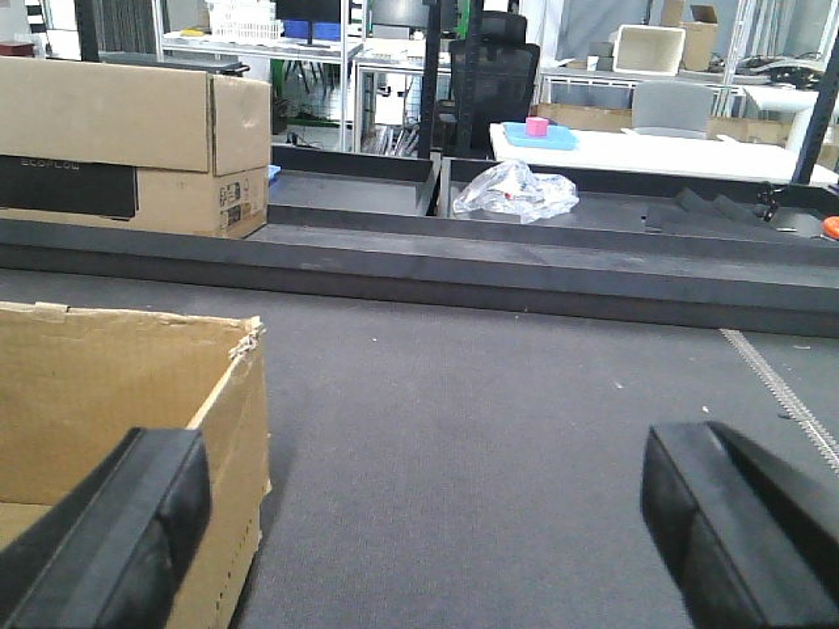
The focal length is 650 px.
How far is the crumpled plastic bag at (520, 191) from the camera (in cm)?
162.2
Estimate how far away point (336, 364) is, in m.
0.782
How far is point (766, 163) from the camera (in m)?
2.165
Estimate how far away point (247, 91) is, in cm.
99.0
